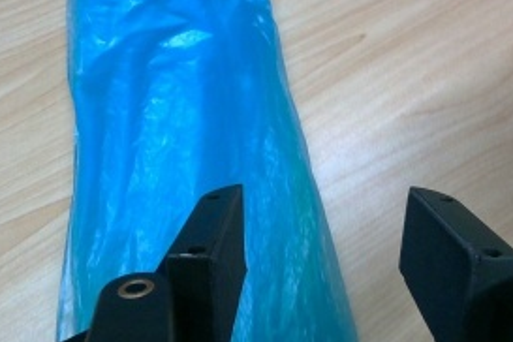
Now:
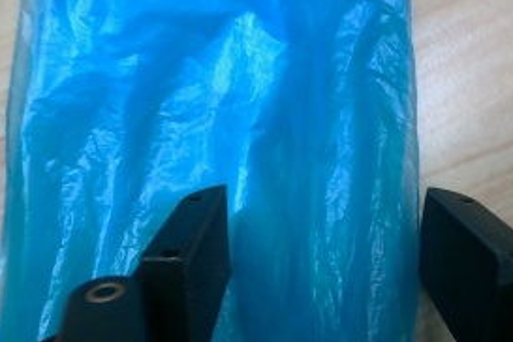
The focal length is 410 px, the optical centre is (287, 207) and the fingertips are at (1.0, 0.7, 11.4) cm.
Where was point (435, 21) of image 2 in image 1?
[310, 104]
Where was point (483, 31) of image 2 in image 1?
[342, 104]
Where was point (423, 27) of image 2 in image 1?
[305, 107]
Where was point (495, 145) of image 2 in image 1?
[357, 168]
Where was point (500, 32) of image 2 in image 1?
[352, 104]
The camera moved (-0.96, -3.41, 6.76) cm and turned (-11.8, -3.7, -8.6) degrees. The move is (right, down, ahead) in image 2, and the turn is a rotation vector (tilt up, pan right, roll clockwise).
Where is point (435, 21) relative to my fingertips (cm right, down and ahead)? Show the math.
In image 1: (310, 104)
Lens distortion: small
With the camera's turn undone = (310, 104) rotated by (11.8, 3.7, 8.6) degrees = (363, 14)
Shift in x = 363 - 435 = -72 px
Pixels from centre = 363 - 287 = 76 px
Depth = (focal length · move right - pixels from centre · move ahead) / shift = (410 · (-0.96) - 76 · 6.76) / (-72) = (-393.6 - 513.76) / (-72) = -907.36 / (-72) = 12.6 cm
Right of the camera = (x - centre x) · depth / focal length = (435 - 287) · 12.6 / 410 = 4.5 cm
Down from the camera = (y - centre y) · depth / focal length = (21 - 207) · 12.6 / 410 = -5.7 cm
From the fingertips = (right, down, depth) - fingertips = (4.5, -5.7, 12.6) - (1.0, 0.7, 11.4) = (3.5, -6.4, 1.2) cm
Between the fingers? no
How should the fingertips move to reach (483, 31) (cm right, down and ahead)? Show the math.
In image 1: (342, 104)
Lens distortion: small
With the camera's turn undone = (342, 104) rotated by (11.8, 3.7, 8.6) degrees = (397, 19)
Shift in x = 397 - 483 = -86 px
Pixels from centre = 397 - 287 = 110 px
Depth = (focal length · move right - pixels from centre · move ahead) / shift = (410 · (-0.96) - 110 · 6.76) / (-86) = (-393.6 - 743.6) / (-86) = -1137.2 / (-86) = 13.2 cm
Right of the camera = (x - centre x) · depth / focal length = (483 - 287) · 13.2 / 410 = 6.3 cm
Down from the camera = (y - centre y) · depth / focal length = (31 - 207) · 13.2 / 410 = -5.7 cm
From the fingertips = (right, down, depth) - fingertips = (6.3, -5.7, 13.2) - (1.0, 0.7, 11.4) = (5.3, -6.4, 1.8) cm
Between the fingers? no
